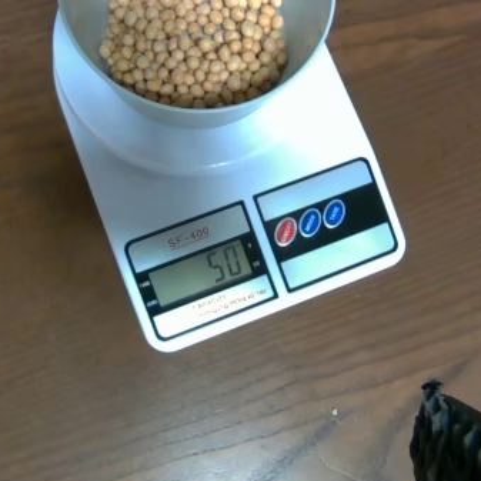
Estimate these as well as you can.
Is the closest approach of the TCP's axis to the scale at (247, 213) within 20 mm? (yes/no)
No.

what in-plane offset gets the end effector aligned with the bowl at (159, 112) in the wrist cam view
Left 16 mm, then up 41 mm.

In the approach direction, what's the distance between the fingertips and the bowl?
~135 mm.

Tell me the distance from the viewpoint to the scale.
~253 mm.

